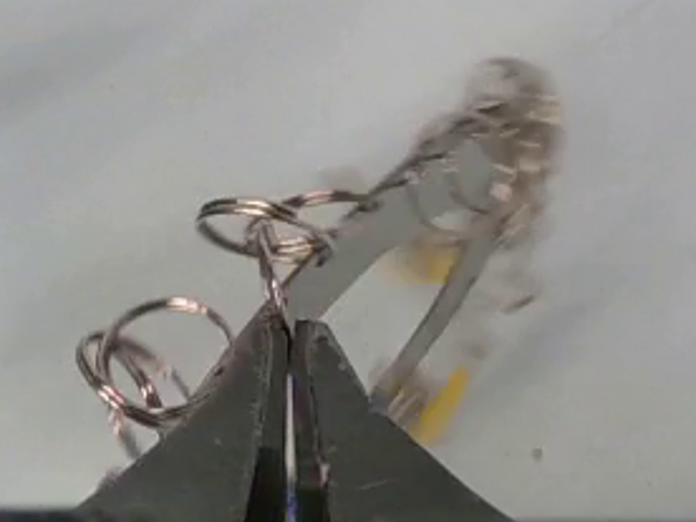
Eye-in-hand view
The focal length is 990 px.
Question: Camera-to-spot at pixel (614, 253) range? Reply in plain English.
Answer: Seen from the camera, the spot at pixel (614, 253) lies at a depth of 388mm.

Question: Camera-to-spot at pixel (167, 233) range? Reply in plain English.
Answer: Seen from the camera, the spot at pixel (167, 233) lies at a depth of 396mm.

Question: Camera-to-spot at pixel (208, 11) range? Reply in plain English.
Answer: Seen from the camera, the spot at pixel (208, 11) lies at a depth of 433mm.

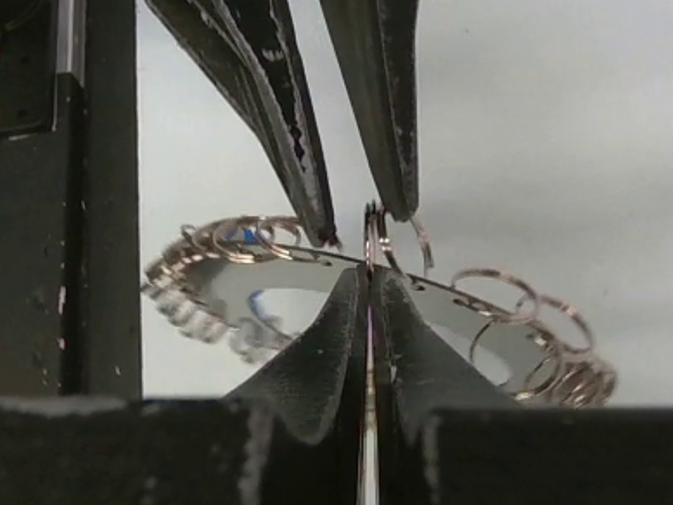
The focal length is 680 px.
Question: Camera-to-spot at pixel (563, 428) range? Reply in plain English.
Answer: Seen from the camera, the spot at pixel (563, 428) lies at a depth of 34mm.

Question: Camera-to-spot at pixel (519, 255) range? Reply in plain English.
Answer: Seen from the camera, the spot at pixel (519, 255) lies at a depth of 382mm.

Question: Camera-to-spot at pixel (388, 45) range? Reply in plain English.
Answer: Seen from the camera, the spot at pixel (388, 45) lies at a depth of 135mm.

